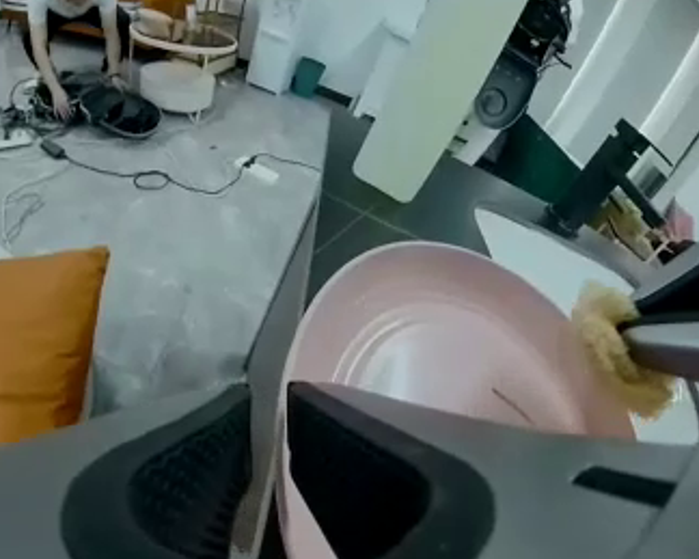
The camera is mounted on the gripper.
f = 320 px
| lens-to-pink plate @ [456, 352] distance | 18 centimeters |
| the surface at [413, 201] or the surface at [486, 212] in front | the surface at [413, 201] |
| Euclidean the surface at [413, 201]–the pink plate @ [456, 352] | 18 centimeters |
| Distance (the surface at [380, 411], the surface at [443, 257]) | 11 centimeters |
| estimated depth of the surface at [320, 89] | 250 centimeters |
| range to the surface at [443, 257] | 18 centimeters |
